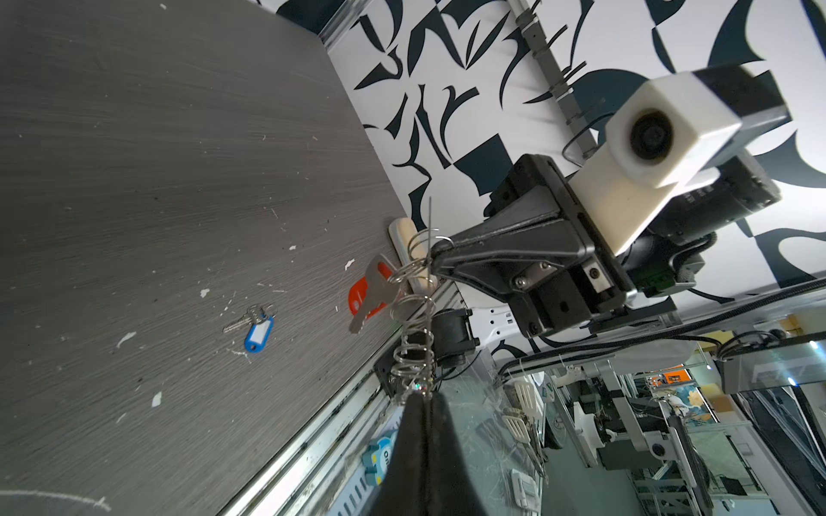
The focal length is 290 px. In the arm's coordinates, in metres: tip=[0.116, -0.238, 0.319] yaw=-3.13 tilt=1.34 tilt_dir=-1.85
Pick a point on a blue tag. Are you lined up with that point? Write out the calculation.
Blue tag: pixel (259, 332)
Spot straight below the gripper: (127, 486)
Error right in the image ≈ 0.051 m
Error up in the image ≈ 0.144 m
Image right, in the arm's axes = (cos(yaw), sin(yaw)) = (cos(-3.13), sin(-3.13)) = (-1.000, -0.012)
Image up, in the arm's axes = (-sin(yaw), cos(yaw)) = (0.012, -1.000)
Move = error right × image right + error up × image up = 0.051 × (-1.000, -0.012) + 0.144 × (0.012, -1.000) = (-0.049, -0.145) m
New position = tip + move = (0.116, -0.238) + (-0.049, -0.145) = (0.067, -0.383) m
Length of the move = √((-0.049)² + (-0.145)²) = 0.153 m
Lined up (within 0.02 m)? 0.153 ≥ 0.02, so no
